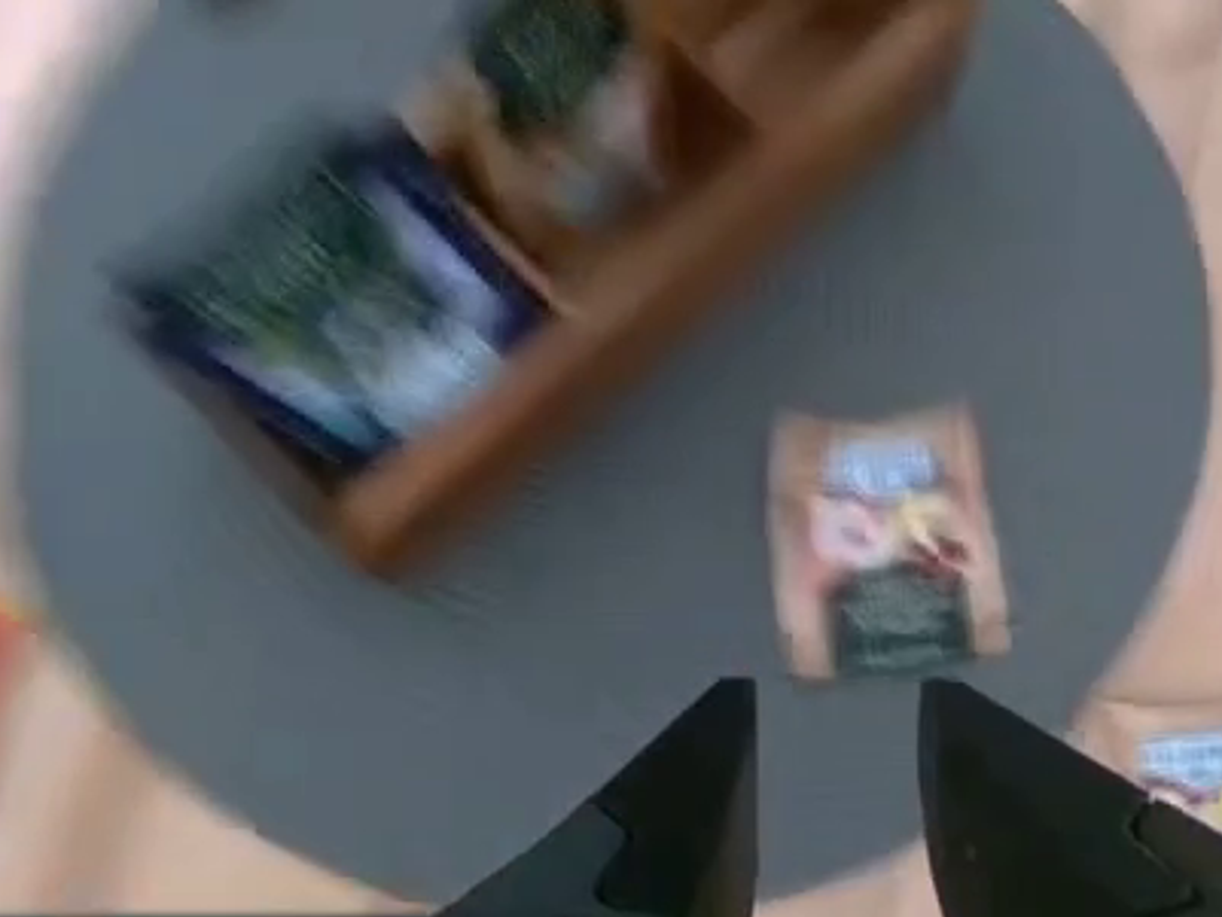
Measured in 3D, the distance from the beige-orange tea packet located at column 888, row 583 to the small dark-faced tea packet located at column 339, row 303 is 16 cm.
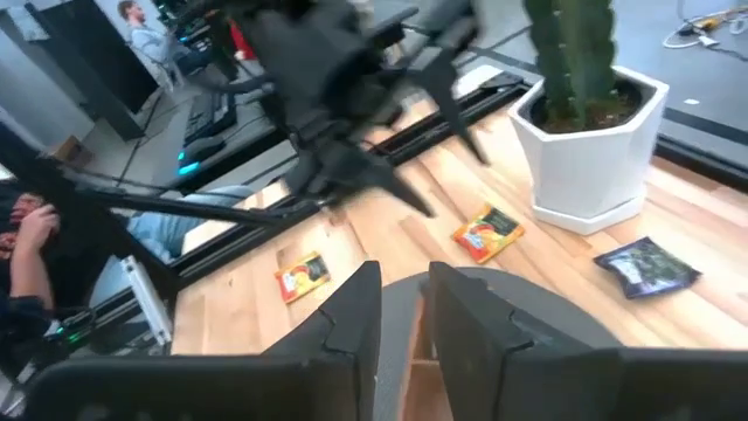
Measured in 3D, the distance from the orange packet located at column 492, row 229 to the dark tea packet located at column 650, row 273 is 17 cm.
